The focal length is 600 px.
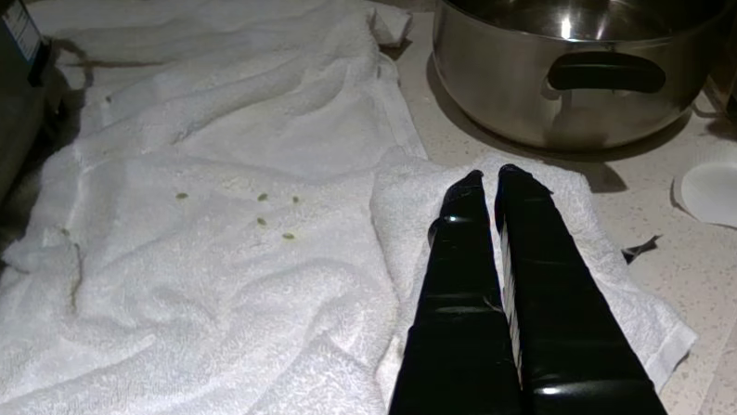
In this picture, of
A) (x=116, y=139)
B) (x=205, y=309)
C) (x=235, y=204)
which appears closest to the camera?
(x=205, y=309)

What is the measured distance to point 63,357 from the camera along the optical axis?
37.9 centimetres

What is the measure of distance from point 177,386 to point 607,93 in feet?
1.11

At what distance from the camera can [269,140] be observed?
52.6 centimetres

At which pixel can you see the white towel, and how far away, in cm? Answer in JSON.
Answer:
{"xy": [209, 251], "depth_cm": 43.6}

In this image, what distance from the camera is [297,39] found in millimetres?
619

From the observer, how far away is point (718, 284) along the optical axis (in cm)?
37.6

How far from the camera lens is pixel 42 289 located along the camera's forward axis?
417 millimetres

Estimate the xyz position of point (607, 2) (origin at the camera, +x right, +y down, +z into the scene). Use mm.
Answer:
(236, -203, 574)

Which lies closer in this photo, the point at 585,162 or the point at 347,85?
the point at 585,162

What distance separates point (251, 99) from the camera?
56.4 centimetres

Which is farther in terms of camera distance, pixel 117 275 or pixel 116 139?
pixel 116 139

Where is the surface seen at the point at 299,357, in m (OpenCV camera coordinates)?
(-0.039, 0.088, 0.357)

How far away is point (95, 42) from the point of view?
642 mm

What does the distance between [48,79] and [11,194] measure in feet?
0.33

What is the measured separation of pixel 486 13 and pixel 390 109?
14.1cm

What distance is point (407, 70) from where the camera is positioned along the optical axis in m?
0.61

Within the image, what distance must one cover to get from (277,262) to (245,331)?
5.8 cm
